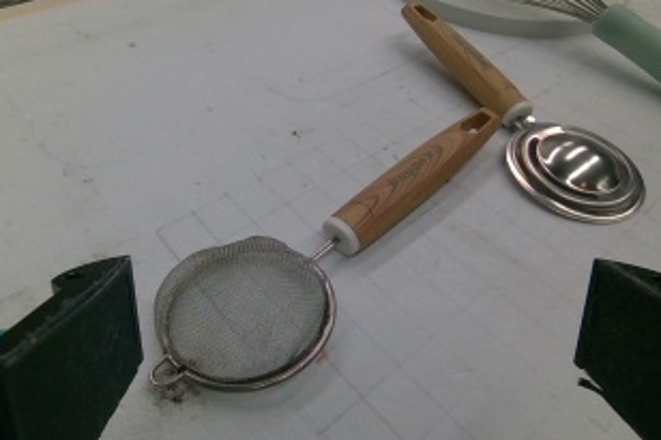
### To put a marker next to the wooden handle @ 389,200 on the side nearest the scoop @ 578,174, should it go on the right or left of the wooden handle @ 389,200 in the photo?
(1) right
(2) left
1

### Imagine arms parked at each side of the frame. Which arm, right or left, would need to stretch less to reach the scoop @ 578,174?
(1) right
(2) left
1

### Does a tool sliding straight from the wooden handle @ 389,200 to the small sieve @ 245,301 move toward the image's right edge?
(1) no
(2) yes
1

